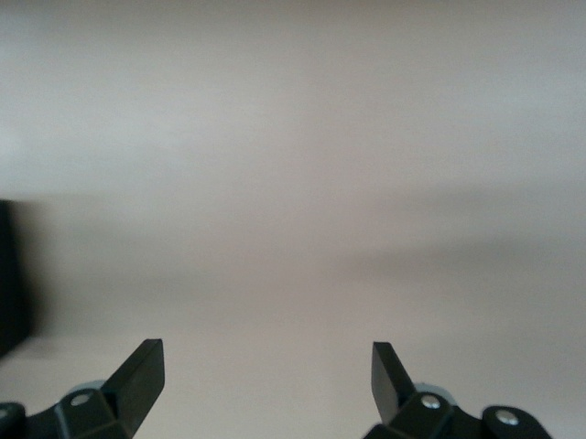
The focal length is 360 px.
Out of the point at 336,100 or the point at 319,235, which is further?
the point at 319,235

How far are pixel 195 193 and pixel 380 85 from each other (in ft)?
0.903

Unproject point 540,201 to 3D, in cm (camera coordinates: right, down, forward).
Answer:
(31.1, -2.4, 44.4)

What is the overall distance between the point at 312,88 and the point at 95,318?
0.455m

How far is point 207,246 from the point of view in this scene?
49.1 cm

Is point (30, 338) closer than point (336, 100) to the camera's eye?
No

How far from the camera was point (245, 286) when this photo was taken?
49.7cm

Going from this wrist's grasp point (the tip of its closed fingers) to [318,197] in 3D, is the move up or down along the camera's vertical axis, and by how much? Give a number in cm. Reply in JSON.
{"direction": "up", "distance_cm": 9.1}

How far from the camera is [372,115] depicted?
0.441 meters

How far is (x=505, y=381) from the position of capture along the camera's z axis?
0.494 m

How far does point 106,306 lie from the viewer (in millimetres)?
521

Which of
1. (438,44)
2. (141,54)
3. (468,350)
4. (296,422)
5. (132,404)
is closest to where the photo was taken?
(132,404)

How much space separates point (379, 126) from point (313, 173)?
0.331 ft

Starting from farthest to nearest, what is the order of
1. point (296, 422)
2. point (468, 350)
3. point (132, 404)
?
point (296, 422)
point (468, 350)
point (132, 404)

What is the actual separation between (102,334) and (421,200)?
500mm

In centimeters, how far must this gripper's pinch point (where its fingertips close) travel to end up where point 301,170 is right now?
32.3

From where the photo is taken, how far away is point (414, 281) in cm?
47.7

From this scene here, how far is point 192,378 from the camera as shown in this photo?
1.746ft

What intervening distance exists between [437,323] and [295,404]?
0.790 ft

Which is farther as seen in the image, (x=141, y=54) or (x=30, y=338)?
(x=30, y=338)

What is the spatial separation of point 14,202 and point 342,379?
1.762ft

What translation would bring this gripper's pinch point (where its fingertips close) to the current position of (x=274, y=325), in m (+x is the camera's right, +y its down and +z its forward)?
(-0.019, 0.089, 0.341)

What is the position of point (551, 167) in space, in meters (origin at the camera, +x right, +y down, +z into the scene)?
(0.318, -0.066, 0.436)

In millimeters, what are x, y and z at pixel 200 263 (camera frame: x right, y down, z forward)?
(-132, 60, 496)

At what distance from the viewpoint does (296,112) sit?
0.447 meters

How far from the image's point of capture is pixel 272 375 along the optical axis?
52.1 centimetres

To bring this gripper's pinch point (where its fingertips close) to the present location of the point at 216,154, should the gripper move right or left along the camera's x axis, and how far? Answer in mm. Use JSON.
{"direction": "left", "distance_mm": 93}
